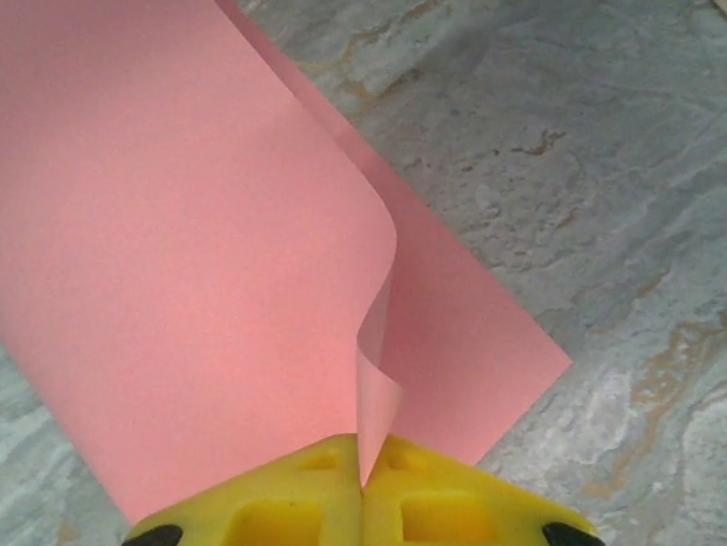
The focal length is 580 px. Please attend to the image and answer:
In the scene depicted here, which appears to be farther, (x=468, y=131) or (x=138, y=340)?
(x=468, y=131)

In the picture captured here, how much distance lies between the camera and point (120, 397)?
13.3cm

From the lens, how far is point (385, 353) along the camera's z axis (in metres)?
0.14

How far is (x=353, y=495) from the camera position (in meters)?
0.07

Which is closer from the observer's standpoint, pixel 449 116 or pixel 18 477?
pixel 18 477

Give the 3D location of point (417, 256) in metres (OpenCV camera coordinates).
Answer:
(0.014, -0.004, 0.147)

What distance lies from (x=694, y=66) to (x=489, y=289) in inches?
3.67

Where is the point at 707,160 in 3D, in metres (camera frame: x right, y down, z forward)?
(0.097, -0.032, 0.162)

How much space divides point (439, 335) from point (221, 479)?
2.42 inches

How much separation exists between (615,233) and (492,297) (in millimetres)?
40

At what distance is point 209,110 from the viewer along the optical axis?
0.15 m

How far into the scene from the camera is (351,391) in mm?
137

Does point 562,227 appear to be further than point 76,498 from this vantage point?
Yes

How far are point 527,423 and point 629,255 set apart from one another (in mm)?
53

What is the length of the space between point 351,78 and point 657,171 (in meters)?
0.09

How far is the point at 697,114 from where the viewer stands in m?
0.16

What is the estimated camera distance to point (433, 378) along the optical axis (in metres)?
0.14

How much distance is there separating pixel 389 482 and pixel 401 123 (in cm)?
10.4

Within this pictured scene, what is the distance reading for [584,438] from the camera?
14.5cm

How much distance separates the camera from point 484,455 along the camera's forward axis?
142 millimetres

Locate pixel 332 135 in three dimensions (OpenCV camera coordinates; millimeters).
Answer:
(-8, -36, 151)
